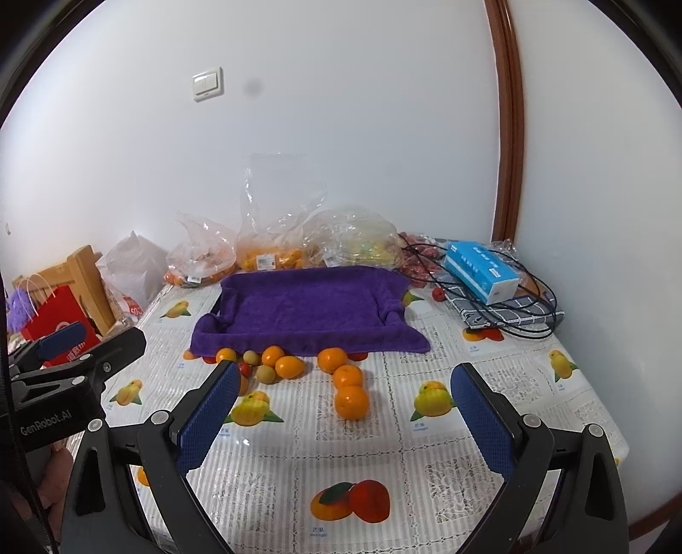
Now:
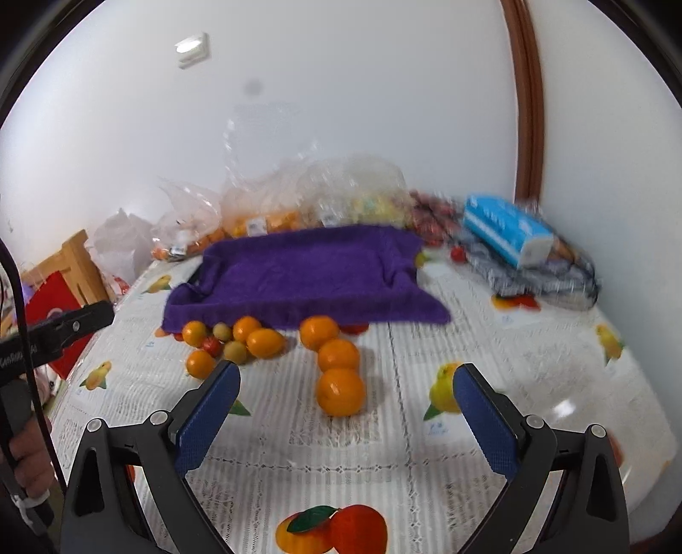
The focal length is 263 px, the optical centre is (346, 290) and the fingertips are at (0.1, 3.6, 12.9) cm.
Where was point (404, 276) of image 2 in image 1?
[395, 315]
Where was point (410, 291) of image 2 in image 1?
[400, 328]
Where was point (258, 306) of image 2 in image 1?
[281, 337]
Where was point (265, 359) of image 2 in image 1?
[289, 379]
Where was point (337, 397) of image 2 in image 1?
[350, 405]
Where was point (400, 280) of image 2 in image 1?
[391, 318]
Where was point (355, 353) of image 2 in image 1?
[360, 374]
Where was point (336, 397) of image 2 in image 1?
[349, 405]
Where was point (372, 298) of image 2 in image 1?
[371, 333]
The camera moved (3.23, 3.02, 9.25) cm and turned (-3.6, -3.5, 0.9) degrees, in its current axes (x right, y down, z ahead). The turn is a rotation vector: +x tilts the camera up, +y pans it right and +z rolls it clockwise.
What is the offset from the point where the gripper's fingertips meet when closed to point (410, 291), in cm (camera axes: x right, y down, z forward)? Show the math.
Match in image 1: (400, 328)
Lens distortion: small
With the camera's turn undone = (400, 328) rotated by (3.6, 3.5, -0.9) degrees = (417, 311)
Disparity in y = 311 − 291 = 20 px
Pixels from centre = 311 − 290 = 21 px
Depth = (focal length × move down − pixels from centre × move ahead) / disparity = (263 × 3.02 − 21 × 9.25) / 20 = (794.26 − 194.25) / 20 = 600.01 / 20 = 30.0 cm
Right of the camera ≈ 7.5 cm
Down from the camera ≈ 0.2 cm
From the fingertips = (right, down, depth) − fingertips = (7.5, 0.2, 30.0) − (0.1, 3.6, 12.9) = (7.4, -3.4, 17.1) cm
Would closing now pinch that exact spot? no
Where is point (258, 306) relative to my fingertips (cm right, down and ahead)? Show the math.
Match in image 1: (281, 337)
Lens distortion: small
With the camera's turn undone = (281, 337) rotated by (3.6, 3.5, -0.9) degrees = (299, 320)
Disparity in x = 299 − 258 = 41 px
Pixels from centre = 299 − 346 = -47 px
Depth = (focal length × move right − pixels from centre × move ahead) / disparity = (263 × 3.23 − (-47) × 9.25) / 41 = (849.49 − (-434.75)) / 41 = 1284.24 / 41 = 31.3 cm
Right of the camera ≈ -10.8 cm
Down from the camera ≈ 2.0 cm
From the fingertips = (right, down, depth) − fingertips = (-10.8, 2.0, 31.3) − (0.1, 3.6, 12.9) = (-10.9, -1.6, 18.4) cm
Would closing now pinch that exact spot? no
